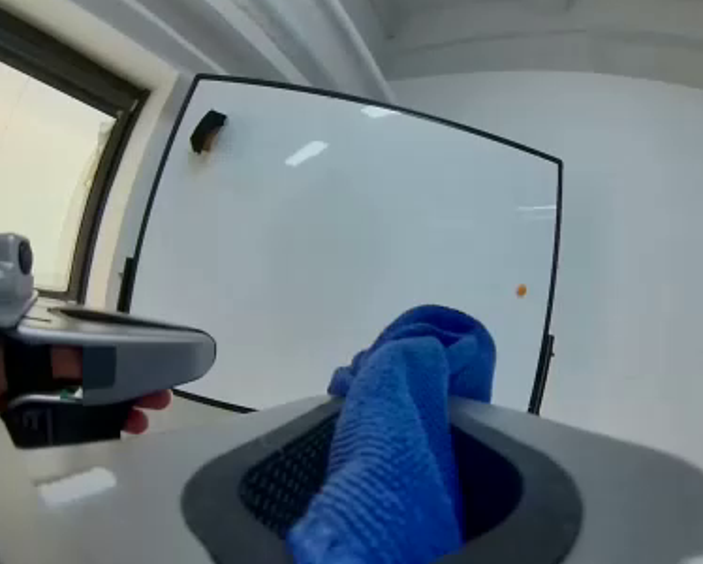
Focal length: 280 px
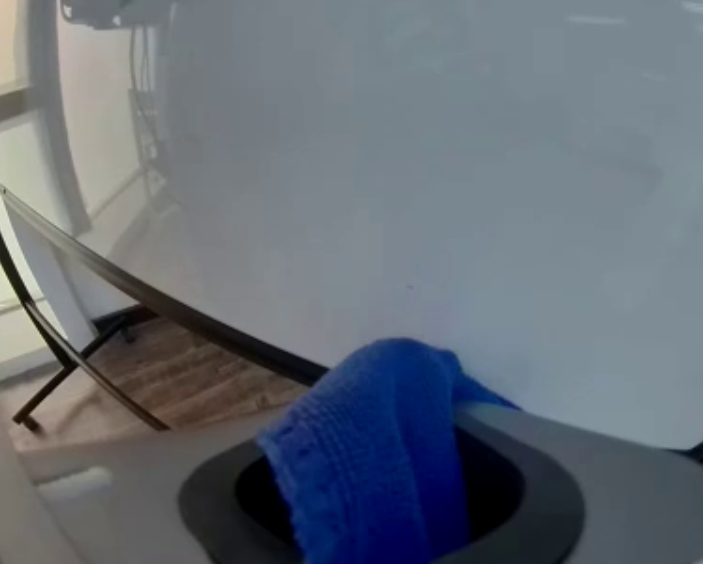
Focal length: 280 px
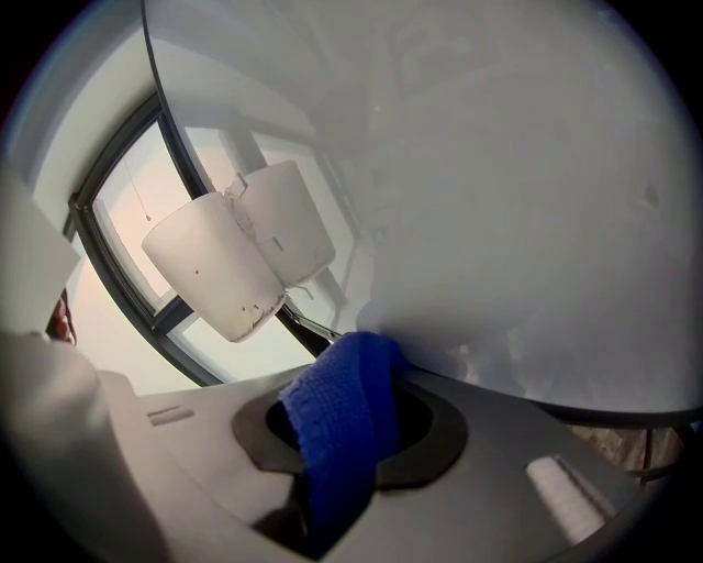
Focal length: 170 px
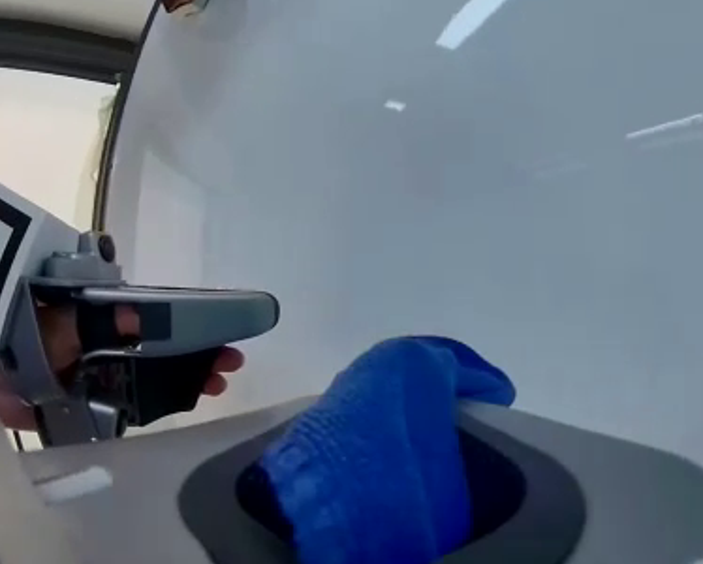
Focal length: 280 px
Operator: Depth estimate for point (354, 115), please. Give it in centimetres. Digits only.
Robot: 23.3
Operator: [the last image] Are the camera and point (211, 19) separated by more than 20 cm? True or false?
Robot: True
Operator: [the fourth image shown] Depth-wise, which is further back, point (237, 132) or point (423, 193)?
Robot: point (237, 132)
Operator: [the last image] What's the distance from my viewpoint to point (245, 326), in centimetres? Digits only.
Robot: 15.0
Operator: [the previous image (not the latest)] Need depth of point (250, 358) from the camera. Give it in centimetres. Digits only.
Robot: 76.6
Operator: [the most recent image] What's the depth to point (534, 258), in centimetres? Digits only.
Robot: 20.1
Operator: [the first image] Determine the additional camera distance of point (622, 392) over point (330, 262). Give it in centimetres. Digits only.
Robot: 13.2
